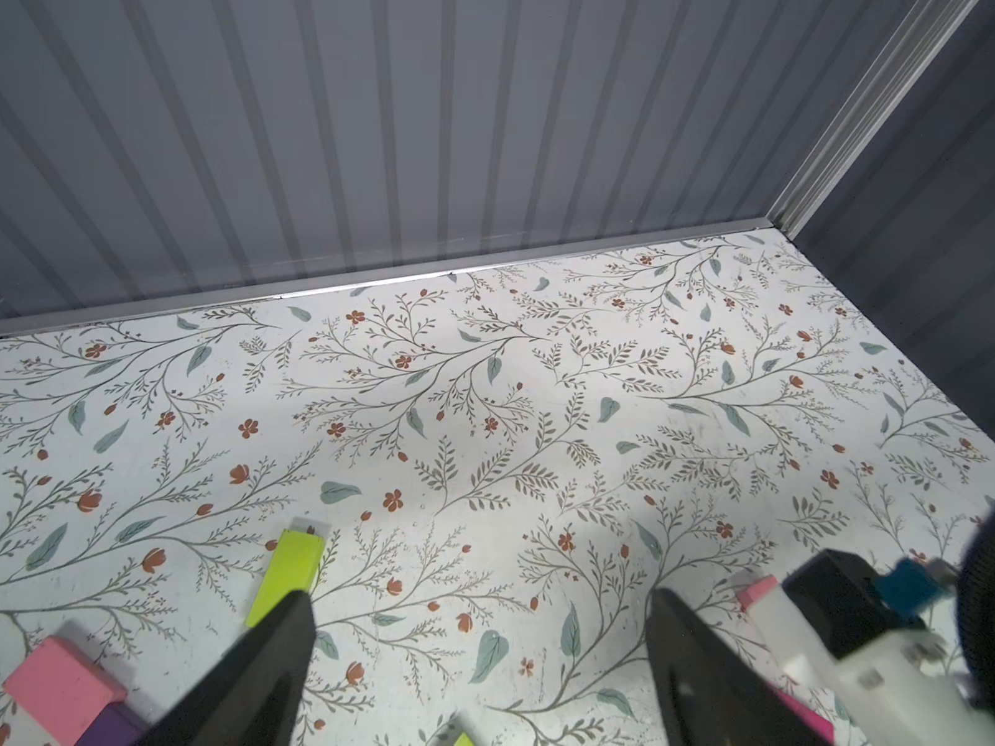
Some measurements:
The pink block located at x=64, y=685 lies roughly 12.3 inches from the fingertips.
